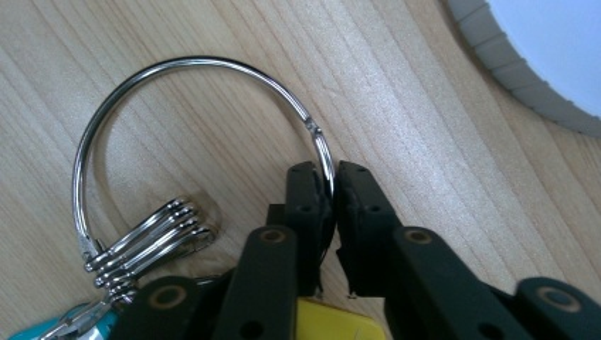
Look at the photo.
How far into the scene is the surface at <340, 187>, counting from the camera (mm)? Around 87 millimetres.
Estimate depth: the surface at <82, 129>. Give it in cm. It's about 10.5 centimetres away.
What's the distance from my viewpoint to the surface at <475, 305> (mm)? I'd say 49 millimetres.
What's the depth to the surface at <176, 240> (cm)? Approximately 10.0 centimetres.
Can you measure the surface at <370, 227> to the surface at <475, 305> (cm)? Roughly 2.7 centimetres.
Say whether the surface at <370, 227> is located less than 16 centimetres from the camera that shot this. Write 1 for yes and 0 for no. 1
